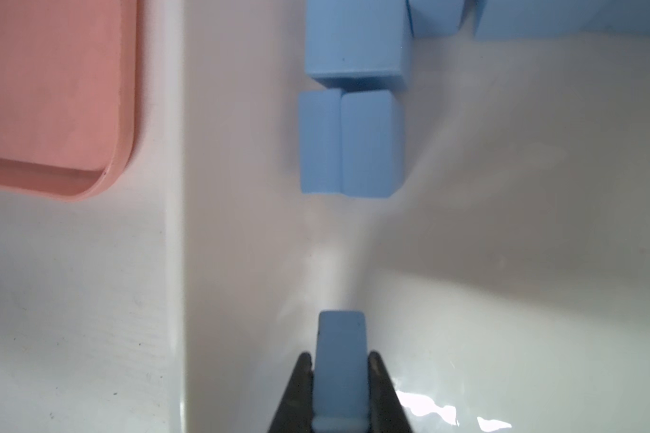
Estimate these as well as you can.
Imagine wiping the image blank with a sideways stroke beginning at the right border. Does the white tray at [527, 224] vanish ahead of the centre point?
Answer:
yes
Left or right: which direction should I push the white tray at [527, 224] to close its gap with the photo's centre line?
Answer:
left
